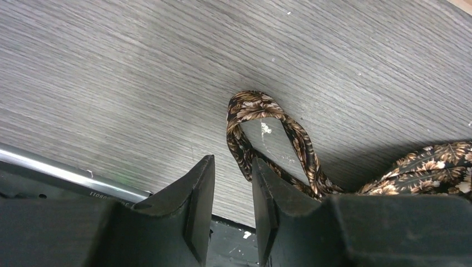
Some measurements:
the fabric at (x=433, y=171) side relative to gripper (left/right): right
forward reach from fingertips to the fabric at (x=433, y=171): 0.025 m
